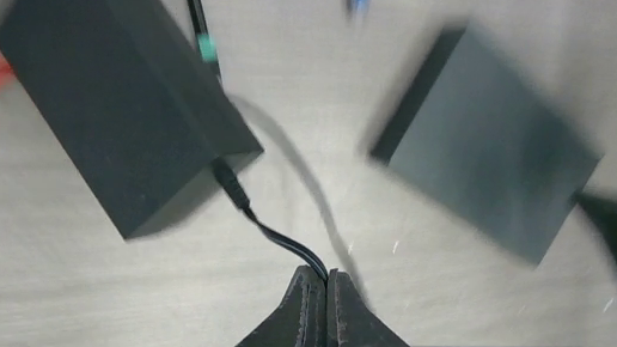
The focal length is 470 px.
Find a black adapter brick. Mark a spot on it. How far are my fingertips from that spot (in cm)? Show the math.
Where the fingertips would meet: pixel (324, 276), depth ≈ 14.9 cm
Black adapter brick: pixel (140, 115), depth ≈ 16.5 cm
Ahead = object depth − fingertip depth = 16.5 − 14.9 = 1.6 cm
Right of the fingertips ≈ -6.5 cm
Down from the fingertips ≈ -5.5 cm
Straight-line distance = √(ahead² + right² + down²) = √(1.6² + (-6.5)² + (-5.5)²) = 8.7 cm
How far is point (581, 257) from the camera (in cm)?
40.6
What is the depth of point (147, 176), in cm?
17.0
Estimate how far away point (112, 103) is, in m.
0.17
